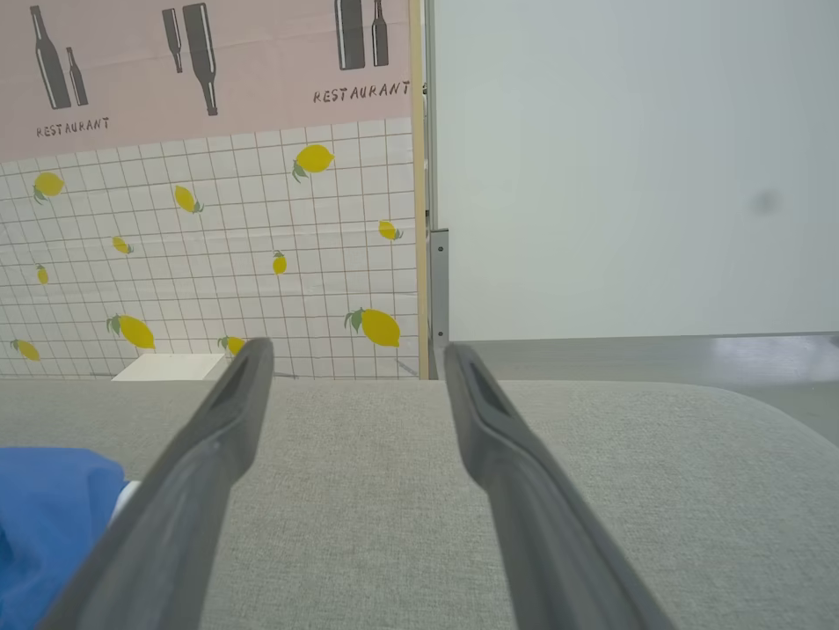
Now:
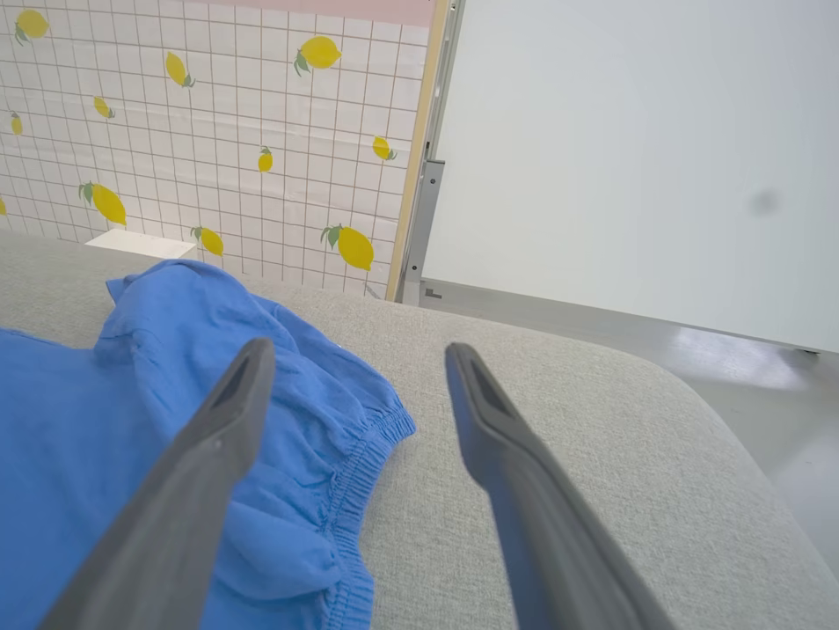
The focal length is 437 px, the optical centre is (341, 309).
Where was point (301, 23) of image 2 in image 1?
[292, 137]
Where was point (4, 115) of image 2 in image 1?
[31, 269]
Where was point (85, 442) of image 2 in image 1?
hidden
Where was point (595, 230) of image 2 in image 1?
[610, 261]
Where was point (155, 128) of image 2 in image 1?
[172, 254]
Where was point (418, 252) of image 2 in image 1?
[441, 318]
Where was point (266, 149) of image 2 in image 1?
[278, 252]
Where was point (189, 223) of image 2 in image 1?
[215, 334]
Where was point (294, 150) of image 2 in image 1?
[305, 248]
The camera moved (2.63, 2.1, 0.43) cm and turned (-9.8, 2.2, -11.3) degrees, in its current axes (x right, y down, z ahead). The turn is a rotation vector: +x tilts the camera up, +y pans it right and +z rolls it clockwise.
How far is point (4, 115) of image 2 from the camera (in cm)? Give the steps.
In image 1: (31, 269)
Lens distortion: too large to triangulate
Depth ≈ 96.1 cm
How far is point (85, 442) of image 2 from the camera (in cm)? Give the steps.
In image 1: hidden, so can't triangulate
Depth ≈ 23.3 cm
